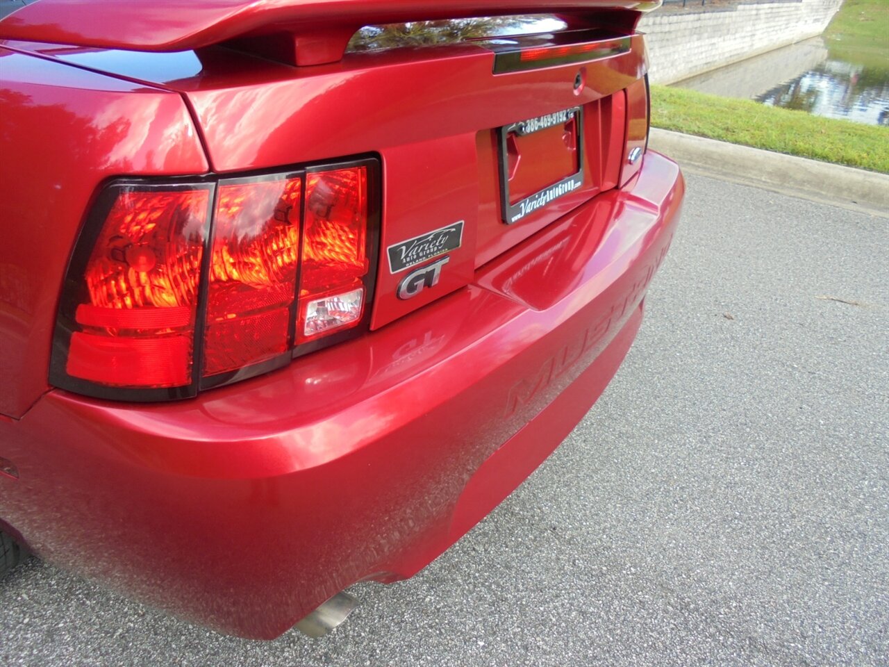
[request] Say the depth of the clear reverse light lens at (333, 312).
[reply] 1.39 m
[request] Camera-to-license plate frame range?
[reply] 1.80 m
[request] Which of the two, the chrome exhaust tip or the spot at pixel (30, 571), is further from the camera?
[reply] the spot at pixel (30, 571)
